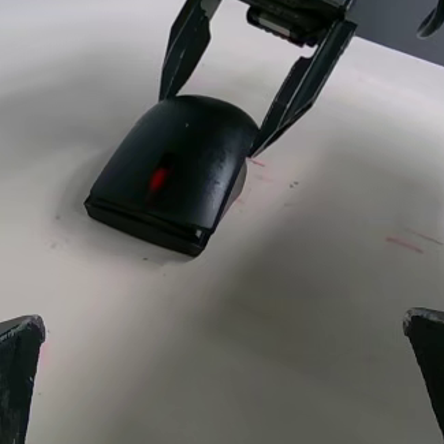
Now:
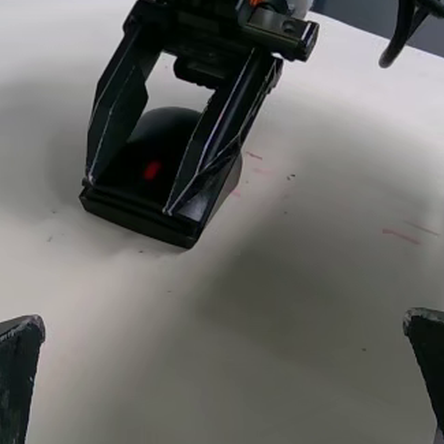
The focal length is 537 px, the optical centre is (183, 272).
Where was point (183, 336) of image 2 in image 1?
[189, 345]
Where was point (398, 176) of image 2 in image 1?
[399, 184]
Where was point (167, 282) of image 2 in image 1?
[172, 289]
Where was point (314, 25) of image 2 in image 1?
moved
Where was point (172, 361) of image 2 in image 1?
[178, 370]
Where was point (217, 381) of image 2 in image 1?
[224, 391]
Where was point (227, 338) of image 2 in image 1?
[233, 346]
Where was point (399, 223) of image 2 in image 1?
[402, 231]
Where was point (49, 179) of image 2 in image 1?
[53, 185]
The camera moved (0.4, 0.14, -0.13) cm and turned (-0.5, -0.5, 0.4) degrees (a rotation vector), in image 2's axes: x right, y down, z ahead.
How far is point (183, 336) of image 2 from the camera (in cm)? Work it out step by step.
In image 1: (189, 345)
Lens distortion: small
With the camera's turn undone = (189, 345) rotated by (0.5, 0.5, -0.4) degrees = (194, 340)
Shift in x = 194 - 183 = 11 px
Pixels from centre = 194 - 183 = 11 px
Depth = (focal length * move right - pixels from centre * move ahead) / shift = (537 * 0.4 - 11 * (-0.13)) / 11 = (214.8 - (-1.43)) / 11 = 216.23 / 11 = 19.7 cm
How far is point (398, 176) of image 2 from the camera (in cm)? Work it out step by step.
In image 1: (399, 184)
Lens distortion: small
With the camera's turn undone = (399, 184) rotated by (0.5, 0.5, -0.4) degrees = (404, 177)
Shift in x = 404 - 398 = 6 px, too small to triangulate
Depth: about 36.0 cm
